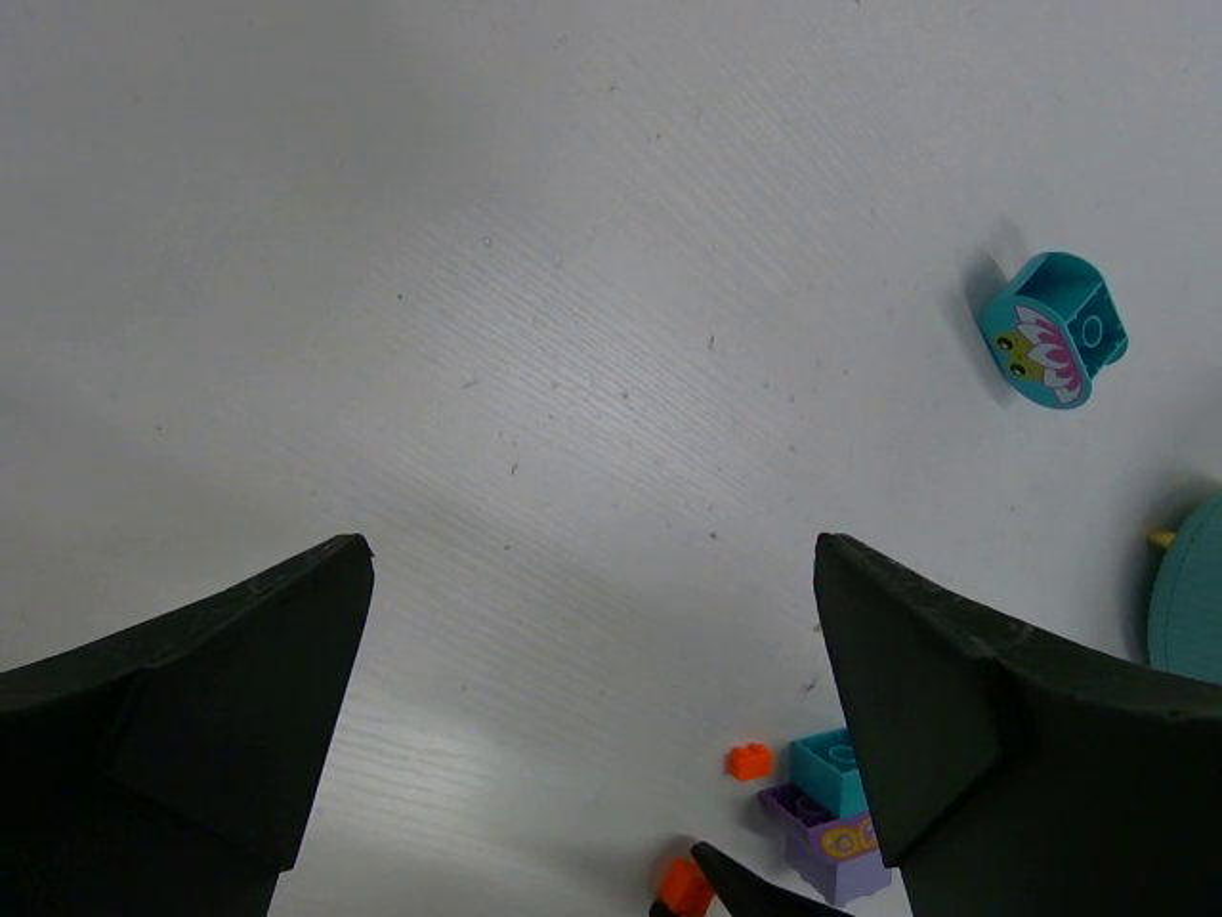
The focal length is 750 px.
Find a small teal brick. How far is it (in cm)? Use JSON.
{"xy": [825, 772], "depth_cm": 30.1}
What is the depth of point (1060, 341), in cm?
30.6
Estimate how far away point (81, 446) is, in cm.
19.6
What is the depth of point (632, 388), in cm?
26.5
